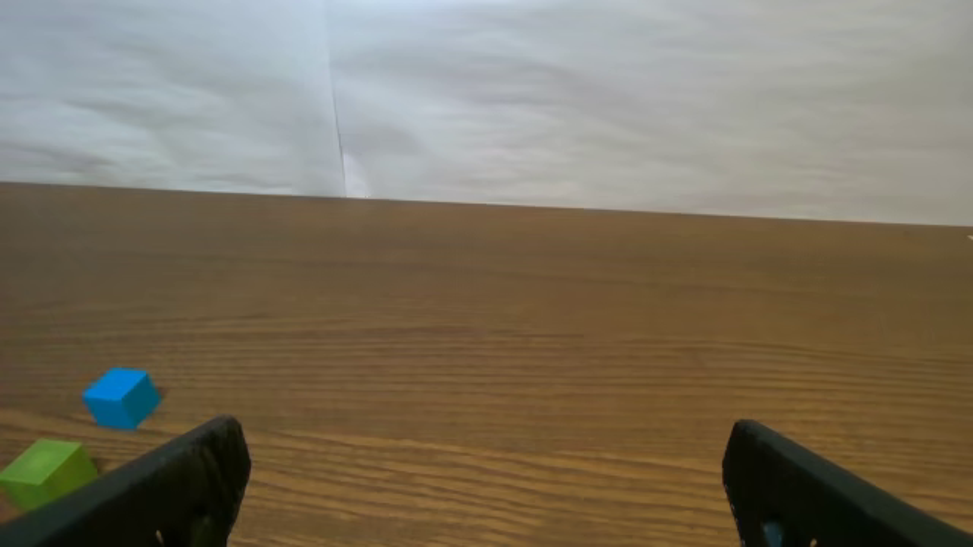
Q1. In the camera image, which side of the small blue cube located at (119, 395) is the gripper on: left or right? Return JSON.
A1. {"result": "right"}

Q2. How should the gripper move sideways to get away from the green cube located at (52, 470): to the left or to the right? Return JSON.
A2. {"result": "right"}

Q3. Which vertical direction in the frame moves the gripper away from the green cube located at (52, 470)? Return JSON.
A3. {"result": "up"}

